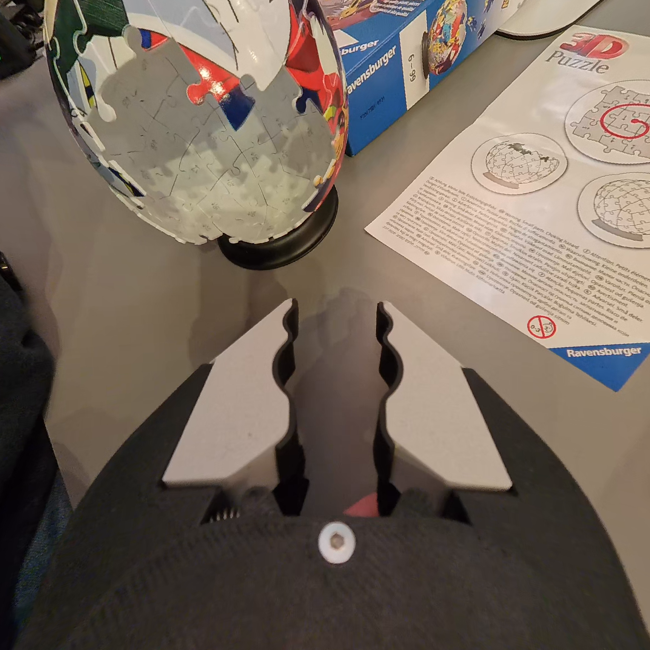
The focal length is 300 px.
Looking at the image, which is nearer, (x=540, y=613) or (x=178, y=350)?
(x=540, y=613)

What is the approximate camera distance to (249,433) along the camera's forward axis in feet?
0.236

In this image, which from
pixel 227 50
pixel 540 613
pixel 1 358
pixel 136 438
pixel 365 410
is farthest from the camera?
pixel 1 358

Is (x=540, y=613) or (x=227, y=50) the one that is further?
(x=227, y=50)

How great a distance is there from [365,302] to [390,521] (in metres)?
0.131

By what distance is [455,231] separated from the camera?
174 millimetres

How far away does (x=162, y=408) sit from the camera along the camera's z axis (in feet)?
0.259

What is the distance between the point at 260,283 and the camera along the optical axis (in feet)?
0.653

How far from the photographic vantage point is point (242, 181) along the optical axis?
0.126 meters

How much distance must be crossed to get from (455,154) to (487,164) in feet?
0.071

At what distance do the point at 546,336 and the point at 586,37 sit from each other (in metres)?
0.219

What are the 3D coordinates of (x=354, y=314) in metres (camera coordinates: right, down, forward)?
(0.017, -0.005, 0.172)

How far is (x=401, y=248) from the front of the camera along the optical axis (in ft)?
0.591

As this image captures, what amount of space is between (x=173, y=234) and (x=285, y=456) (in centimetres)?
13.0

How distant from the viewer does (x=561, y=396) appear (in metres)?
0.128

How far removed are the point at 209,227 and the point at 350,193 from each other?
0.343 feet

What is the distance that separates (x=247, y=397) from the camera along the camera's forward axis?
82 millimetres

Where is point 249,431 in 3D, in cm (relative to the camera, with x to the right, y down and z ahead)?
(-1.8, 2.6, 7.3)

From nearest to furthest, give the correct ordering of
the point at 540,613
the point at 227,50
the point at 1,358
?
the point at 540,613 → the point at 227,50 → the point at 1,358

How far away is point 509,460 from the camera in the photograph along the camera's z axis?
0.065m

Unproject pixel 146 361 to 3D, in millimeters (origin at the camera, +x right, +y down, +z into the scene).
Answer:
(-115, 24, 200)

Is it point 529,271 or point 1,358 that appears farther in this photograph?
point 1,358

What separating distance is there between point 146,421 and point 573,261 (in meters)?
0.191
